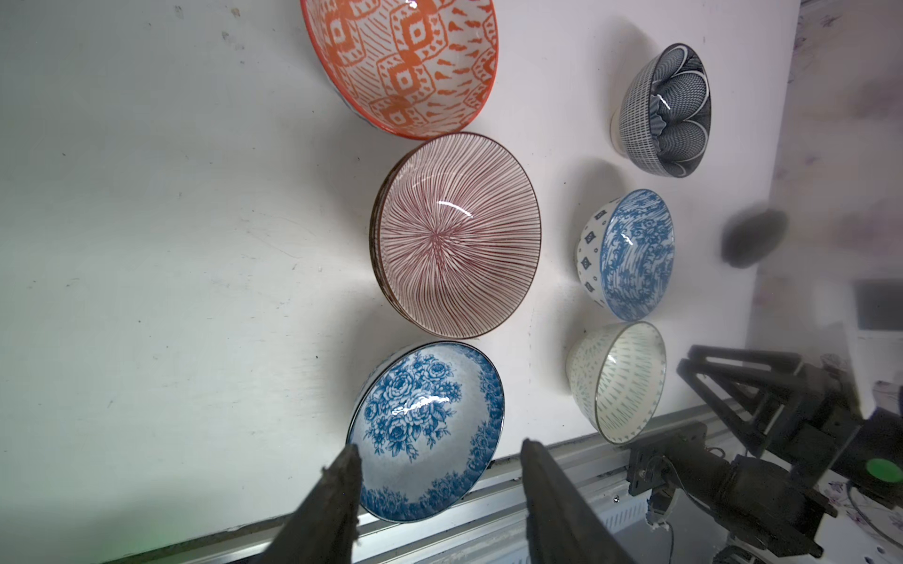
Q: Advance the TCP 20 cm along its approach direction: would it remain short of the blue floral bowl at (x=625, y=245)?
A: yes
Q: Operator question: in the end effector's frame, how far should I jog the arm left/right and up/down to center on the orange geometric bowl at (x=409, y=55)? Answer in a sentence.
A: It's 2.6 cm left and 11.9 cm up in the gripper's frame.
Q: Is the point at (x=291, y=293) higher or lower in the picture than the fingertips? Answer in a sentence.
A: In the picture, the point at (x=291, y=293) appears higher than the fingertips.
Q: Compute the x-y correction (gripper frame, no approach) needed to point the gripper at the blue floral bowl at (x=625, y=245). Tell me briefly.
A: It's 20.0 cm right and 4.0 cm down.
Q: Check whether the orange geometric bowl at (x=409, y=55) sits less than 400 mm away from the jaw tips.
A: yes
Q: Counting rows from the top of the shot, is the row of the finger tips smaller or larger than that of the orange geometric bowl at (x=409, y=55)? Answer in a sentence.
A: The row number is larger for the finger tips.
